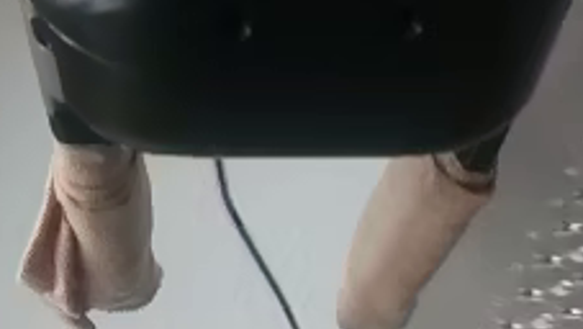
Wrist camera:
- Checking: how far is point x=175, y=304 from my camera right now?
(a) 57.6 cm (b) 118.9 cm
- b
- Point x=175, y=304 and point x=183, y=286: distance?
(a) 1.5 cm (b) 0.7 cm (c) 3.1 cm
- c
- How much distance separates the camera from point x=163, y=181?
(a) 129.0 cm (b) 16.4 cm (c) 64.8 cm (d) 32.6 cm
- a
